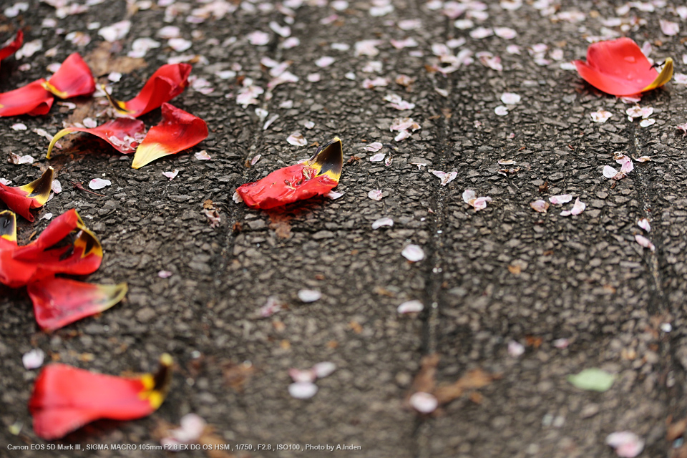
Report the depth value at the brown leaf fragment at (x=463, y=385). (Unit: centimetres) The brown leaf fragment at (x=463, y=385) sits about 37.9 cm away.
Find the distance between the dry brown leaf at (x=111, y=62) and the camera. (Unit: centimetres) The camera is 57.4 cm from the dry brown leaf at (x=111, y=62).
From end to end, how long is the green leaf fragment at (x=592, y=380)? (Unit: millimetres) Roughly 23 mm.
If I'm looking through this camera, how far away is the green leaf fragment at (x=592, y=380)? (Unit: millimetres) 378 mm, roughly.
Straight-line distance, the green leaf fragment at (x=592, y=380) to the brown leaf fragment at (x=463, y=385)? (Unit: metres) My estimate is 0.063 m.
